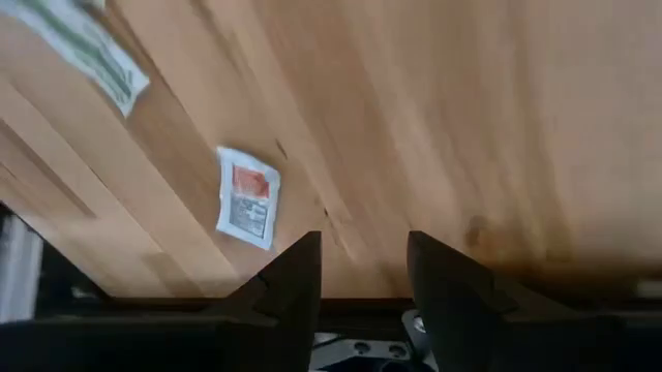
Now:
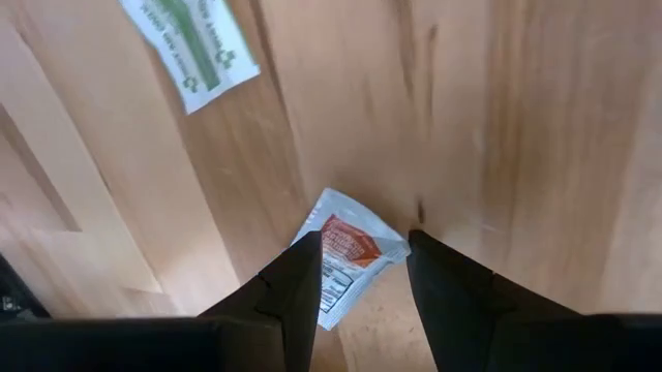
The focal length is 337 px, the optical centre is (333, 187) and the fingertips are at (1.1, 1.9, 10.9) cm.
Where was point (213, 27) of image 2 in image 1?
[110, 53]
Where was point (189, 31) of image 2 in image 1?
[100, 57]
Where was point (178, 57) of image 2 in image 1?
[102, 78]
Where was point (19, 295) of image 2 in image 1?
[81, 282]
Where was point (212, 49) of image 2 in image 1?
[119, 71]
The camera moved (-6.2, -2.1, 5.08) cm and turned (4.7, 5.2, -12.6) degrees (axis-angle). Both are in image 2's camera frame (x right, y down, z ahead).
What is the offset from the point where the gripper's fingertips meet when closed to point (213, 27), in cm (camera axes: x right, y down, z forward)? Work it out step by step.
Same point in image 1: (110, 53)
Lens distortion: small
Without the rotation = (110, 53) rotated by (-4.7, -5.2, 12.6) degrees = (106, 27)
Shift in x = 106 - 213 = -107 px
Pixels from centre = 106 - 333 = -227 px
Depth = (focal length * move right - pixels from centre * move ahead) / shift = (337 * (-6.2) - (-227) * 5.08) / (-107) = (-2089.4 - (-1153.16)) / (-107) = -936.24 / (-107) = 8.7 cm
Right of the camera = (x - centre x) * depth / focal length = (213 - 333) * 8.7 / 337 = -3.1 cm
Down from the camera = (y - centre y) * depth / focal length = (27 - 187) * 8.7 / 337 = -4.1 cm
From the fingertips = (right, down, depth) - fingertips = (-3.1, -4.1, 8.7) - (1.1, 1.9, 10.9) = (-4.2, -6.0, -2.2) cm
Between the fingers? no
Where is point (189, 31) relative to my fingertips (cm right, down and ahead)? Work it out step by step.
Same point in image 1: (100, 57)
Lens distortion: small
Without the rotation = (100, 57) rotated by (-4.7, -5.2, 12.6) degrees = (94, 29)
Shift in x = 94 - 189 = -95 px
Pixels from centre = 94 - 333 = -239 px
Depth = (focal length * move right - pixels from centre * move ahead) / shift = (337 * (-6.2) - (-239) * 5.08) / (-95) = (-2089.4 - (-1214.12)) / (-95) = -875.28 / (-95) = 9.2 cm
Right of the camera = (x - centre x) * depth / focal length = (189 - 333) * 9.2 / 337 = -3.9 cm
Down from the camera = (y - centre y) * depth / focal length = (31 - 187) * 9.2 / 337 = -4.3 cm
From the fingertips = (right, down, depth) - fingertips = (-3.9, -4.3, 9.2) - (1.1, 1.9, 10.9) = (-5.0, -6.2, -1.7) cm
Between the fingers? no
